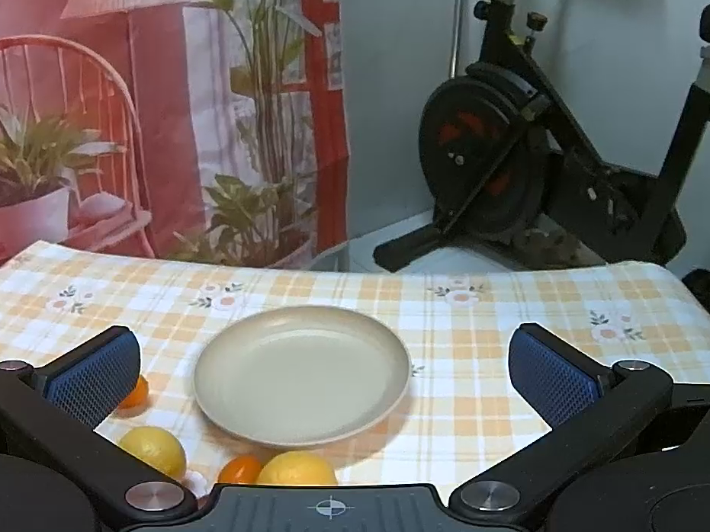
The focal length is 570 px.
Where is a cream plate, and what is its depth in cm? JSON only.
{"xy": [303, 373], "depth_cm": 51.3}
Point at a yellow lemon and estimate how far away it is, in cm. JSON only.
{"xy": [154, 449], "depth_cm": 37.1}
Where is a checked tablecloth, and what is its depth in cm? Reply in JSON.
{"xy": [503, 312], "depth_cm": 58.7}
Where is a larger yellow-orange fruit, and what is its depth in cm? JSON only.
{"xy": [297, 468], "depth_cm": 34.6}
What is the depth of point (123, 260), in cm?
74.8
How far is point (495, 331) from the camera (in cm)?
55.8
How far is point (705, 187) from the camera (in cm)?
123.9
